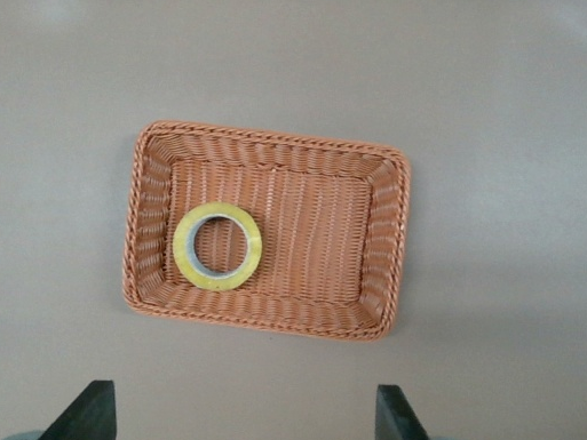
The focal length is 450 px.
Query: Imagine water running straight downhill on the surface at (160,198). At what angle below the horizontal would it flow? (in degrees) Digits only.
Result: 66
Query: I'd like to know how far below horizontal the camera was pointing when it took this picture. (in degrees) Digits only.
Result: 88
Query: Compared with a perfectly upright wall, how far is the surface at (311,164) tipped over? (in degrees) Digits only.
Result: 24
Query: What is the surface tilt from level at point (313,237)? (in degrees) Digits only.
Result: 1
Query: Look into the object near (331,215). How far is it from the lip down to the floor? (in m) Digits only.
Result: 0.060
